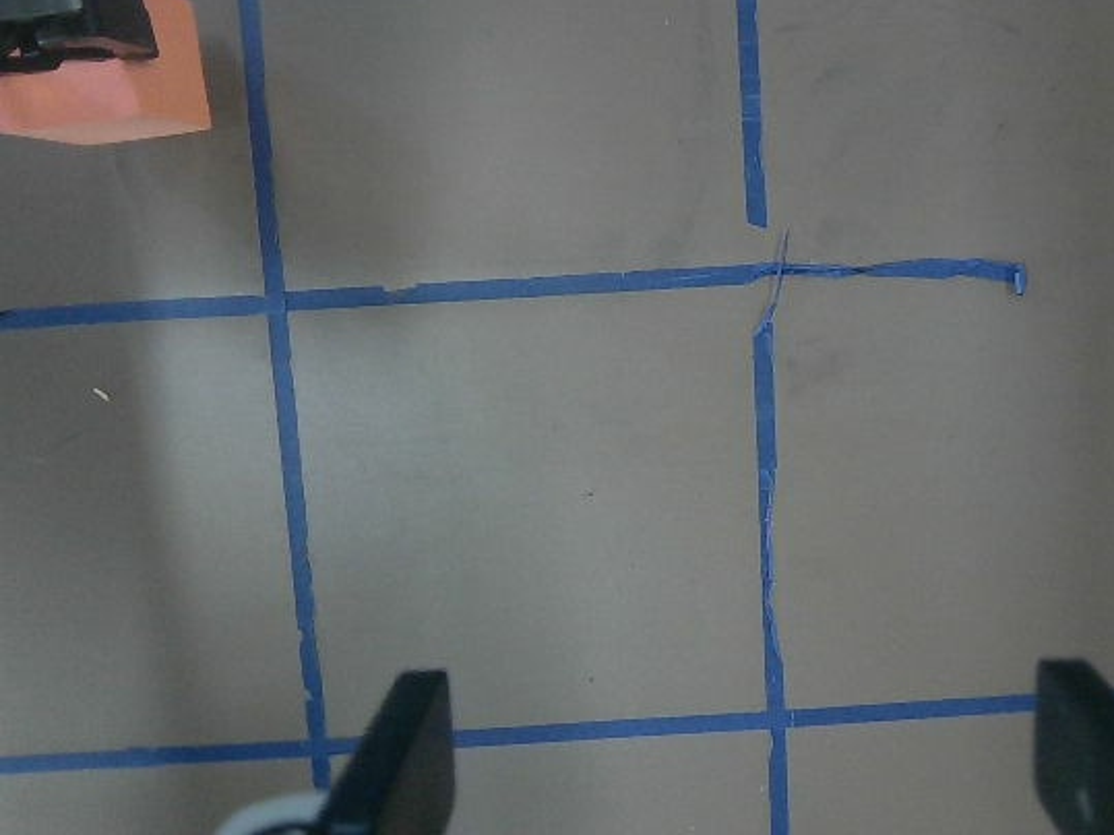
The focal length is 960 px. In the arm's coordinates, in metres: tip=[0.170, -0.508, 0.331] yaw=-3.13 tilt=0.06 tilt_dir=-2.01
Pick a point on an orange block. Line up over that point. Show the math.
Orange block: at (89, 102)
Spot straight below the gripper: (678, 422)
Gap right in the image ≈ -0.250 m
Gap up in the image ≈ 0.153 m
Image right, in the arm's axes = (cos(yaw), sin(yaw)) = (cos(-3.13), sin(-3.13)) = (-1.000, -0.012)
Image up, in the arm's axes = (-sin(yaw), cos(yaw)) = (0.012, -1.000)
Move = gap right * image right + gap up * image up = -0.250 * (-1.000, -0.012) + 0.153 * (0.012, -1.000) = (0.252, -0.150) m
New position = tip + move = (0.170, -0.508) + (0.252, -0.150) = (0.422, -0.658) m
Distance to move = sqrt(0.252^2 + (-0.150)^2) = 0.293 m
Lined up before the move (within 0.02 m)? 0.293 >= 0.02, so no
